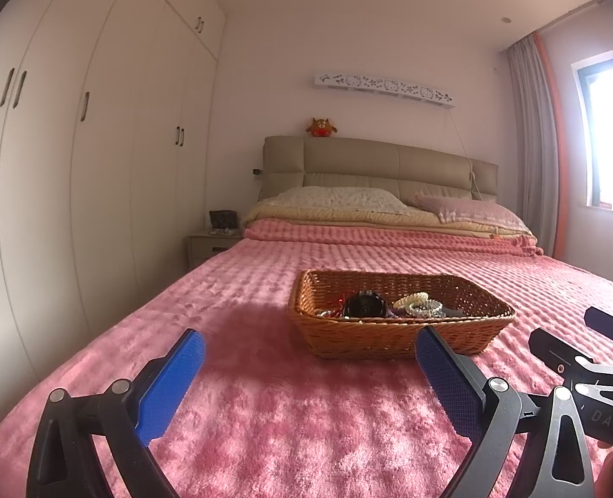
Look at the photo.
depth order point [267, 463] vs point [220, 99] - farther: point [220, 99]
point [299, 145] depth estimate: 175 centimetres
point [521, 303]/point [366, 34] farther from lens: point [366, 34]
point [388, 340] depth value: 25 centimetres
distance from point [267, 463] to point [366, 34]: 259 centimetres
